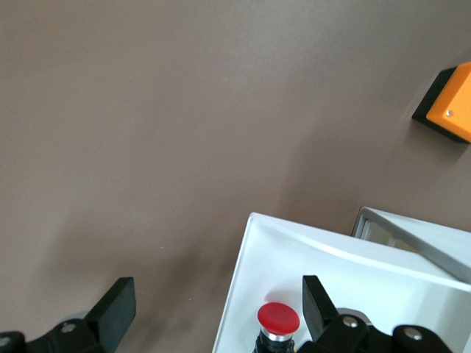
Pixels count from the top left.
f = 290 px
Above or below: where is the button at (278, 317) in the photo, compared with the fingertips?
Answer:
The button at (278, 317) appears below the fingertips in the photo.
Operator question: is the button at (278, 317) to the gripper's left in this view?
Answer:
No.
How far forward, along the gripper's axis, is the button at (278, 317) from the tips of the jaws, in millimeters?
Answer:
Something like 84 mm.
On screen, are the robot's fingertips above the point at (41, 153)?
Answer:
No.
